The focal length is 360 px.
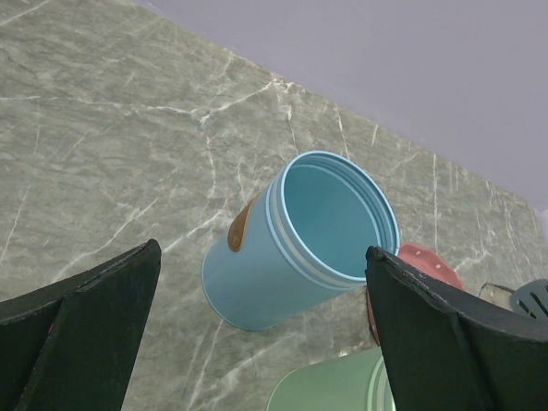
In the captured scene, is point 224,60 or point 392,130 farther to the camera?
point 392,130

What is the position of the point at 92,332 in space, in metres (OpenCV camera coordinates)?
(-0.049, 0.034, 0.096)

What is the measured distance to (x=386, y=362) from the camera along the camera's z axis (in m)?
0.121

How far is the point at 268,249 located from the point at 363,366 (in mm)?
101

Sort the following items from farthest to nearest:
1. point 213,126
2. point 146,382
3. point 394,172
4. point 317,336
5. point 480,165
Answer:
point 480,165 → point 394,172 → point 213,126 → point 317,336 → point 146,382

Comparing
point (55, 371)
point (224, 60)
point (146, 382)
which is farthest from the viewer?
point (224, 60)

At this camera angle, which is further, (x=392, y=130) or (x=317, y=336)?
(x=392, y=130)

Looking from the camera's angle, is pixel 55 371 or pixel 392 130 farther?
pixel 392 130

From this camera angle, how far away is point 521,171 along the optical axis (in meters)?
0.750

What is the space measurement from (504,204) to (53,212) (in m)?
0.812

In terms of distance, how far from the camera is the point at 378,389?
0.217 m

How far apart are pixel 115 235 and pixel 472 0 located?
20.73 inches

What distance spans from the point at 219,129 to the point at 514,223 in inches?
25.54

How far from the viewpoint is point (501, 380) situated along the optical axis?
0.196 feet

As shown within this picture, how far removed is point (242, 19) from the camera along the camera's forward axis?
20.04 inches

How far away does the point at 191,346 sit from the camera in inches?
12.42

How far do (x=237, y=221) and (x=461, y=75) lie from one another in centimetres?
47.9

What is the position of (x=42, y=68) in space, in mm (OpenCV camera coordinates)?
(-238, -141, 371)

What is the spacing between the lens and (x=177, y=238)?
35.7cm

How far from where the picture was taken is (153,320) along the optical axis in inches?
12.20

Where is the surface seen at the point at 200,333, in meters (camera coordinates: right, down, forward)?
(-0.066, 0.116, 0.324)

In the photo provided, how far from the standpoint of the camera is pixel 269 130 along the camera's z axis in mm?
498

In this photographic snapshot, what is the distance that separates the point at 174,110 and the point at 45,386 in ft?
1.286
